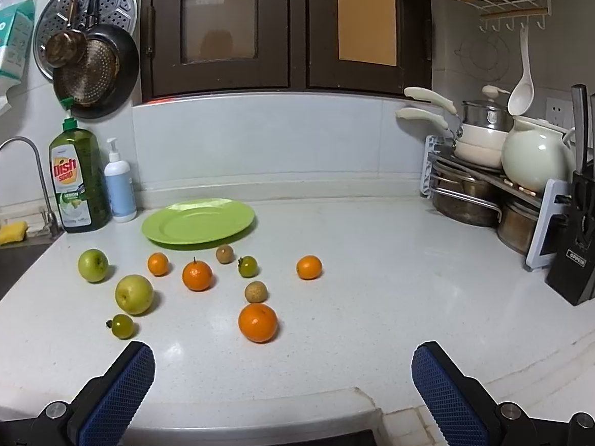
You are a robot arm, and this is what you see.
(1) If the yellow sponge and the large orange seen at [257, 321] were packed in a box in reverse order from how the photo shows them, which side would the large orange seen at [257, 321] be on, right or left?
Solution: Left
(2) If I tell someone to run a cable straight from the camera to one object, which needs less cable, the yellow sponge or the large orange seen at [257, 321]?
Solution: The large orange
(3) Suppose the picture is mirrored left-to-right. Is the large orange seen at [257, 321] then to the right or left of the yellow sponge?
Solution: Left
(4) If an ultrasonic sensor beside the lens pinged both, which echo would return first: the yellow sponge or the large orange seen at [257, 321]?
Solution: The large orange
